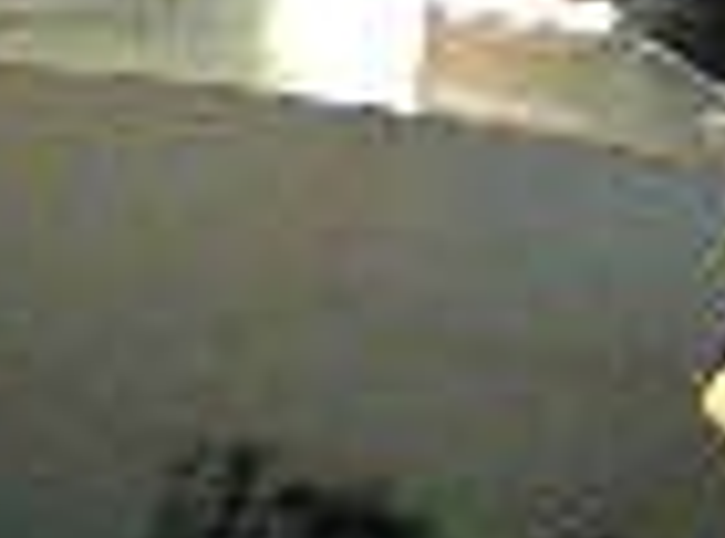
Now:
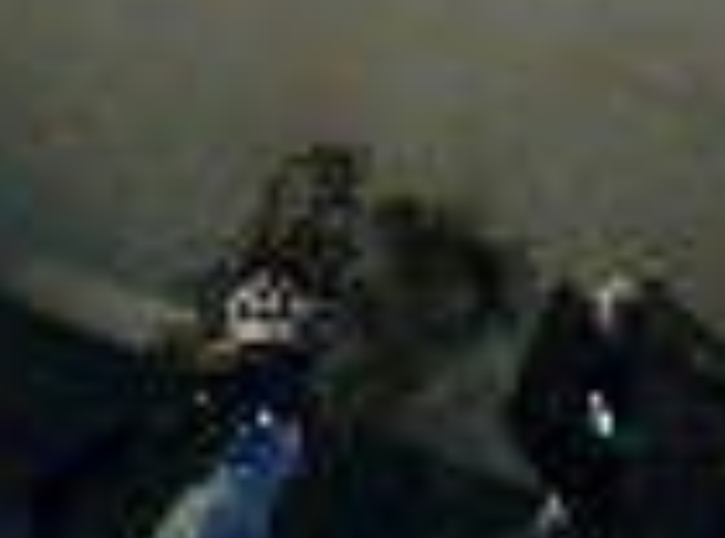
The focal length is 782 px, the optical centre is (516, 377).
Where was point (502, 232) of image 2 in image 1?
[405, 510]
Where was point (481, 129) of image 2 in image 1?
[373, 409]
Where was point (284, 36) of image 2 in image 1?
[172, 338]
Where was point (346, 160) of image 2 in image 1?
[243, 453]
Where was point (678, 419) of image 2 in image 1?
out of view
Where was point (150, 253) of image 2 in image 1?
out of view
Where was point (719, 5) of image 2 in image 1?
[580, 269]
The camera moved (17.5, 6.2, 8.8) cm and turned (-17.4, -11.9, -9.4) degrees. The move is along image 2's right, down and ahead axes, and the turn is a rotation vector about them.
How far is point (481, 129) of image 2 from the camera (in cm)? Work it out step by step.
Same point in image 1: (373, 409)
Lens distortion: too large to triangulate
Depth ≈ 188.8 cm
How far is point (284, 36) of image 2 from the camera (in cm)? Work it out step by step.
Same point in image 1: (172, 338)
Lens distortion: too large to triangulate
Depth ≈ 183.5 cm
